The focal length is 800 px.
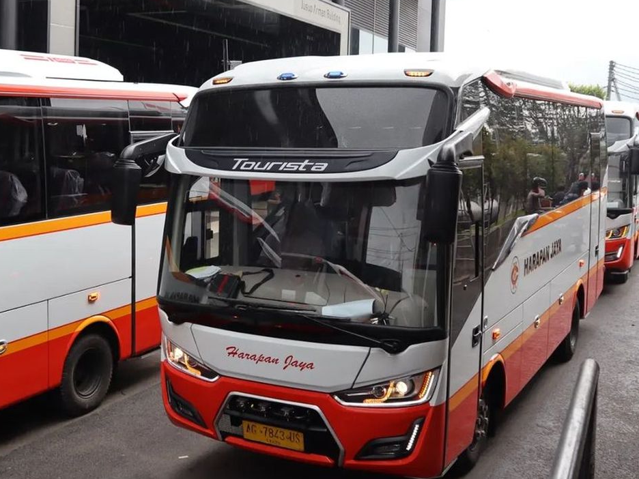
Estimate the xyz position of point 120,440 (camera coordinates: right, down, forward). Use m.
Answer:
(-1.67, 1.68, 6.68)

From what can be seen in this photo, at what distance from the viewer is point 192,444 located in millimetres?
6558

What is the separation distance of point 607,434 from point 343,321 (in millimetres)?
3648

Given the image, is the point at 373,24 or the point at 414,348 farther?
the point at 373,24

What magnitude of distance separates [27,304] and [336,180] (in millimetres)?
3033

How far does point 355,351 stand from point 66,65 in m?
4.23

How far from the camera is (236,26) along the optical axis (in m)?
22.4

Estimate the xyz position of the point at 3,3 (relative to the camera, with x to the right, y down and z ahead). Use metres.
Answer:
(-5.33, -3.97, 13.28)

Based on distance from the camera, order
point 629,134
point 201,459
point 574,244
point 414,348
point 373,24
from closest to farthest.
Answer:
point 414,348 < point 201,459 < point 574,244 < point 629,134 < point 373,24

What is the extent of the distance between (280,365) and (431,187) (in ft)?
4.83

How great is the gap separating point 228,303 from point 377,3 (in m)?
26.3

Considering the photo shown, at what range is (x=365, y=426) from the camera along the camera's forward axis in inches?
192

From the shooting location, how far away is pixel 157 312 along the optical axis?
26.7 feet

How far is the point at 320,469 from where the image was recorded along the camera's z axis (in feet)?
19.9

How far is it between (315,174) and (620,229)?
1069cm

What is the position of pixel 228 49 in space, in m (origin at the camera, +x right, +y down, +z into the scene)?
(-2.85, -5.95, 24.92)

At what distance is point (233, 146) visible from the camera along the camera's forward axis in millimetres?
5379

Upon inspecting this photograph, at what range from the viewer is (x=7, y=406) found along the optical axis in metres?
6.34

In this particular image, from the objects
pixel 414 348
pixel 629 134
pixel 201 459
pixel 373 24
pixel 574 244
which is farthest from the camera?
pixel 373 24

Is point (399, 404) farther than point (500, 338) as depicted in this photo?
No

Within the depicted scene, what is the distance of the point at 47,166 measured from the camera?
6.67 m

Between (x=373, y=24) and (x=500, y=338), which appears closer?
(x=500, y=338)

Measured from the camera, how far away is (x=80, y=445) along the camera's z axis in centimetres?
658
